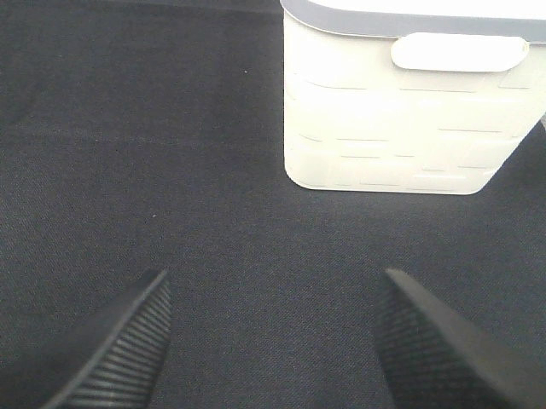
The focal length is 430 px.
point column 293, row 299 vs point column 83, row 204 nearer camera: Point column 293, row 299.
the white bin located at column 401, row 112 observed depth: 0.289 m.
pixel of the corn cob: No corn cob in this image.
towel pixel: Towel not visible.
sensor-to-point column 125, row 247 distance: 0.341 m.
